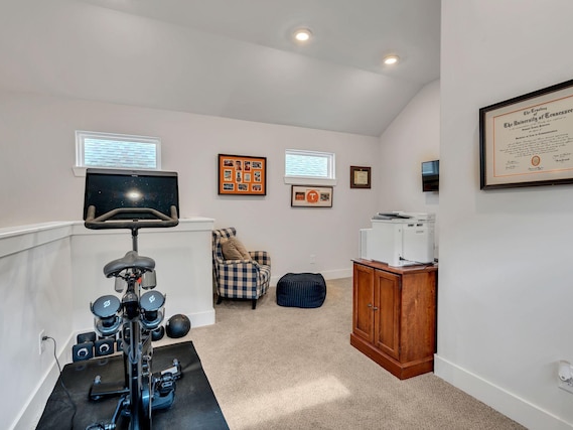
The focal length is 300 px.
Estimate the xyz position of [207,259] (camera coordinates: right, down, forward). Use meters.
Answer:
(-0.78, 0.44, 3.00)

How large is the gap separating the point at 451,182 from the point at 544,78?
729 mm

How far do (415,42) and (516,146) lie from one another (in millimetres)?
2279

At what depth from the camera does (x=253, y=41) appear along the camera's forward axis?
3289 mm

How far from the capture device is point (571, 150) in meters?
1.39

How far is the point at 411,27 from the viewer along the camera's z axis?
3.03 metres

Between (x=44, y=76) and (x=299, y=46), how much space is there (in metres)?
2.71

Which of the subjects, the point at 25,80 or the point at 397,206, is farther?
the point at 397,206

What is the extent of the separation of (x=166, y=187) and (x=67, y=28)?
2.38 m

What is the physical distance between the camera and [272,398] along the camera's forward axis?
1.86m

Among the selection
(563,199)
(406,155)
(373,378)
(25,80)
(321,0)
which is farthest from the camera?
(406,155)

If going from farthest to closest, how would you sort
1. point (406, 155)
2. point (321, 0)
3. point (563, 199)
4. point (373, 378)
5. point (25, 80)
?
1. point (406, 155)
2. point (25, 80)
3. point (321, 0)
4. point (373, 378)
5. point (563, 199)

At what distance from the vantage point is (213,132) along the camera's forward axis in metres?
4.12

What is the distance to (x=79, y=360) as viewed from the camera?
1.89 metres

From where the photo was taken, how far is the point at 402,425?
1.61 m

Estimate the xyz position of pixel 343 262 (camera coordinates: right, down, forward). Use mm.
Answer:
(977, 803, 5042)

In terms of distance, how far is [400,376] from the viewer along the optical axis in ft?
6.66

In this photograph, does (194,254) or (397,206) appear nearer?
(194,254)

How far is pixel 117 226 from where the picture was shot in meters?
1.29

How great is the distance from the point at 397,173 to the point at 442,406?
12.1 ft

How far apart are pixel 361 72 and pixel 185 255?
320cm

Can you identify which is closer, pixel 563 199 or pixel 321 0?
pixel 563 199

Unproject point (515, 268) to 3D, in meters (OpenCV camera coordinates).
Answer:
(1.28, 0.30, 1.63)
